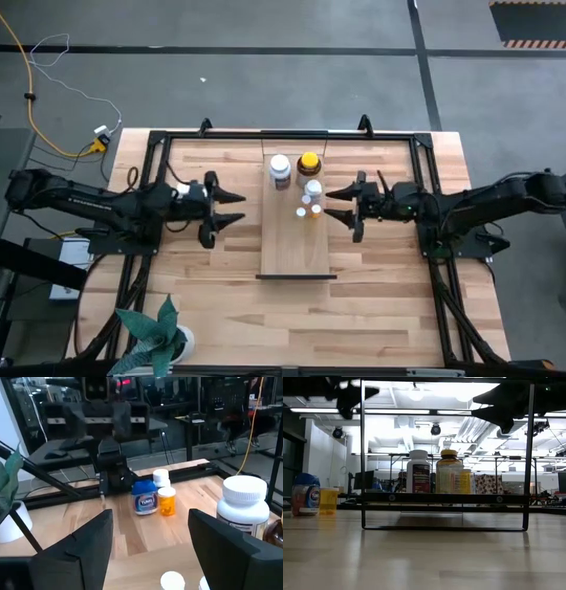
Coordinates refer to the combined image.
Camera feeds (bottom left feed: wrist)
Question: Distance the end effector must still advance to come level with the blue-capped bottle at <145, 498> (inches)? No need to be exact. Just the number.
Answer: 14

